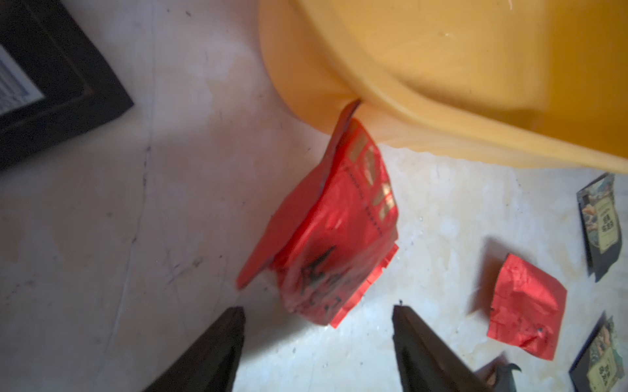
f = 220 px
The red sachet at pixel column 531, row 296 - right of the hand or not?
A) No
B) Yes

B) Yes

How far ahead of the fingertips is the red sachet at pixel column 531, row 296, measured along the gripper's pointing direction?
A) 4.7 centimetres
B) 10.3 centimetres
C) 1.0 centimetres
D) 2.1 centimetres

A) 4.7 centimetres

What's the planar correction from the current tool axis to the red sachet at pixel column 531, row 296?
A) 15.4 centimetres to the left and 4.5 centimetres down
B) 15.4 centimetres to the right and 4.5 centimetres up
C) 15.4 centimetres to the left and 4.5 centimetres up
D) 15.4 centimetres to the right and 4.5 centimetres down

D) 15.4 centimetres to the right and 4.5 centimetres down

